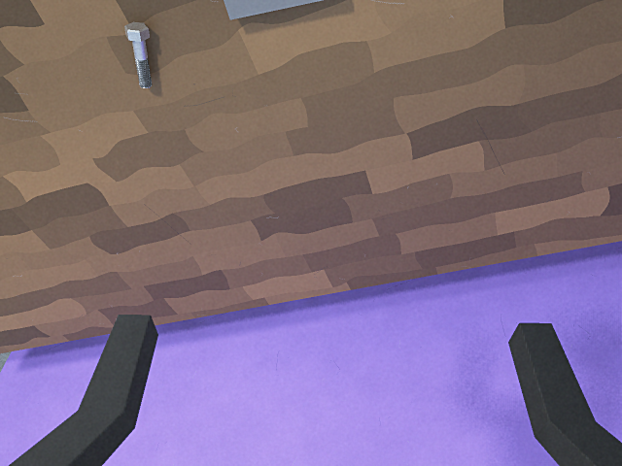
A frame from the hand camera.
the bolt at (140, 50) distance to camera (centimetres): 39.0
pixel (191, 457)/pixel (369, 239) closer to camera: pixel (369, 239)
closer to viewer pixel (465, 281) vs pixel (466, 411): pixel (466, 411)
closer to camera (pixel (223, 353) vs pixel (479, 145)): pixel (479, 145)
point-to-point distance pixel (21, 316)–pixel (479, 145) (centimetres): 59.8
